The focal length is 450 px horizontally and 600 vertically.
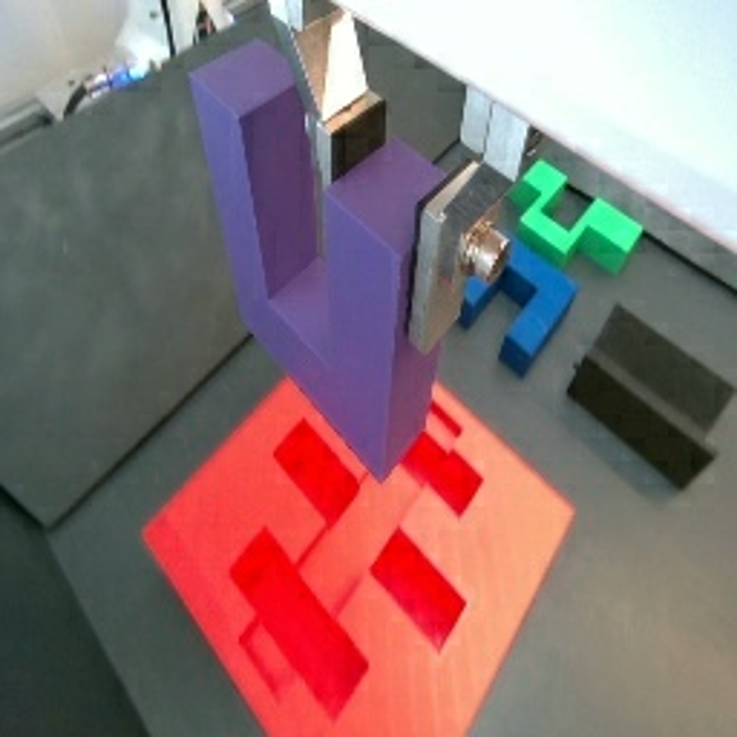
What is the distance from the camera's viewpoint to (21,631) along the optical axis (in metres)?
0.29

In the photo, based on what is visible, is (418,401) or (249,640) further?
(249,640)

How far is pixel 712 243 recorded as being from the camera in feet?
1.74

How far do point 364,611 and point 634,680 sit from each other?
0.702 feet

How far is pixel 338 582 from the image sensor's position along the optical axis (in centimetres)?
32.3

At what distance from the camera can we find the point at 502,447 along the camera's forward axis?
0.36 meters

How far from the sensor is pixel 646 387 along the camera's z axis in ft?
1.48

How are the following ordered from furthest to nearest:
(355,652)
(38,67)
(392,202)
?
(38,67)
(355,652)
(392,202)

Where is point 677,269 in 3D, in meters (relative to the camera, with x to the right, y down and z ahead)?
(0.385, -0.093, 0.540)

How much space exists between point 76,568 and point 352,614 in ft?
0.78

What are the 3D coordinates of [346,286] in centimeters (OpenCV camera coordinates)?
(-0.4, -2.2, 15.5)

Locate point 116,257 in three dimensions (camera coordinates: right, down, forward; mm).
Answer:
(-217, -76, 399)

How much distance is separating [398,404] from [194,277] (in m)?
0.32

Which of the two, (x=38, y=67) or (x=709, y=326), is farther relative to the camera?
(x=38, y=67)

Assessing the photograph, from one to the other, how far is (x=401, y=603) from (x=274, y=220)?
25.3 cm

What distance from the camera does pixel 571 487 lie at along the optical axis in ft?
1.34

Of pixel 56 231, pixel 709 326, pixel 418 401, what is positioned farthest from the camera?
pixel 709 326

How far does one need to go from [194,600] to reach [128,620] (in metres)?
0.09

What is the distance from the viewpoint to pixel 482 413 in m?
0.44

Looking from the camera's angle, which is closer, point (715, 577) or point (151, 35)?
point (715, 577)

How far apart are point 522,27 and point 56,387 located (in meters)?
0.42

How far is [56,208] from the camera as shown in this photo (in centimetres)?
37.3

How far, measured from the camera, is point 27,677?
266 mm
